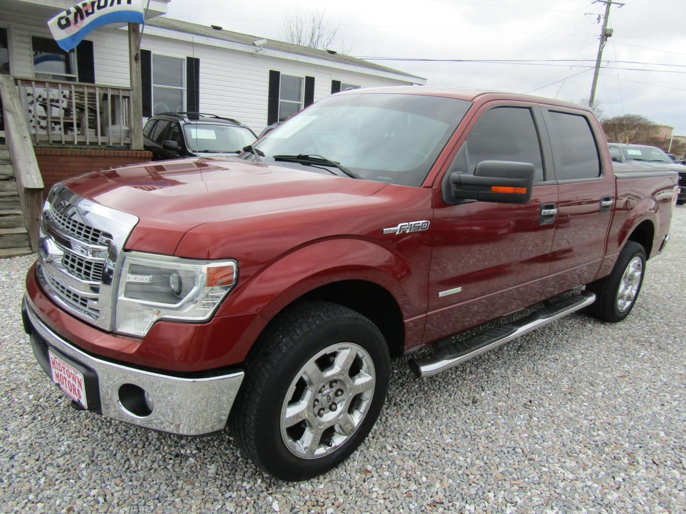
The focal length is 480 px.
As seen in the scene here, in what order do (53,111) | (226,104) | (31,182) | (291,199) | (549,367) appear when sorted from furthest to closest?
(226,104), (53,111), (31,182), (549,367), (291,199)

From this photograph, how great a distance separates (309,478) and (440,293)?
1.17 metres

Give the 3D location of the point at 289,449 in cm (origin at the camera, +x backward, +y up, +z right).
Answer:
(-215, -86, -24)

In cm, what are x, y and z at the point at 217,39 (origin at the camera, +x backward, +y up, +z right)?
(-1270, 571, -329)

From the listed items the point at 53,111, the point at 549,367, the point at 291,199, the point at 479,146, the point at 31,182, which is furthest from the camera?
the point at 53,111

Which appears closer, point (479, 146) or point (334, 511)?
point (334, 511)

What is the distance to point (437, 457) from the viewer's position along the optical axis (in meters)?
2.56

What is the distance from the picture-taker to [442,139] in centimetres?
273

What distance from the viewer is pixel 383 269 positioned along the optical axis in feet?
7.59

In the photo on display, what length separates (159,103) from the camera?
39.4ft

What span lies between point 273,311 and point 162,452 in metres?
1.12

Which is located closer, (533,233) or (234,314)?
(234,314)

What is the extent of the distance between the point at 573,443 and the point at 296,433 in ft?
5.35

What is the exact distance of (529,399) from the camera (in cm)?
321

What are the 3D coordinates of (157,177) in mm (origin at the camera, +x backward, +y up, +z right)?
(-2461, 406, -943)

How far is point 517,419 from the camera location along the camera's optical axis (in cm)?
297

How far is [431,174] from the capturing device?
2576 mm

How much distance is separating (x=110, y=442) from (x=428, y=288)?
1.84 meters

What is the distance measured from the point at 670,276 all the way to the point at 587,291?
3387mm

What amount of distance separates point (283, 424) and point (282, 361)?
316 mm

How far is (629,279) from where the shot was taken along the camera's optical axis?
4680 mm

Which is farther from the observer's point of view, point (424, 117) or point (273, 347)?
point (424, 117)

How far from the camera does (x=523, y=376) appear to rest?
139 inches
